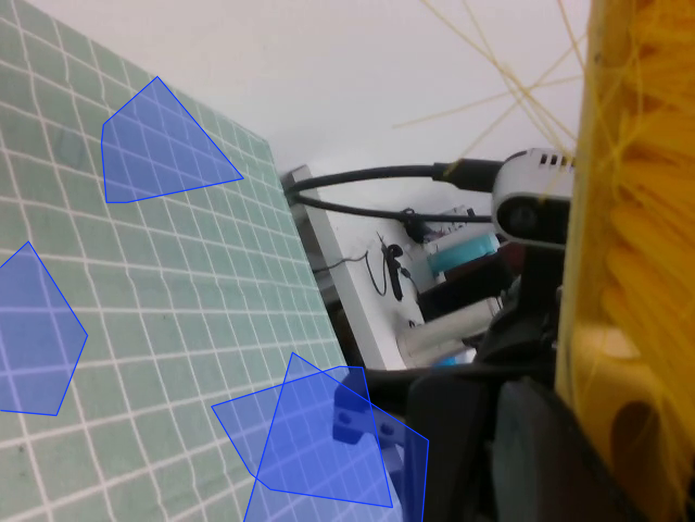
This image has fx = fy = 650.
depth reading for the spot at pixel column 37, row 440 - 38.9 cm
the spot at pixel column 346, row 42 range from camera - 79.3 cm
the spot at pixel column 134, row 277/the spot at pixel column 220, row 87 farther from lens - the spot at pixel column 220, row 87
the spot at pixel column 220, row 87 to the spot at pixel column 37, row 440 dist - 51.9 cm
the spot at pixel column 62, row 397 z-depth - 42.1 cm
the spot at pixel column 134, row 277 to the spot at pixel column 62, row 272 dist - 7.9 cm
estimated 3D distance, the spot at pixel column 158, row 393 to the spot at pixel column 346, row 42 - 48.8 cm
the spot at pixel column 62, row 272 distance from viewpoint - 47.1 cm
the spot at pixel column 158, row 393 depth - 50.9 cm
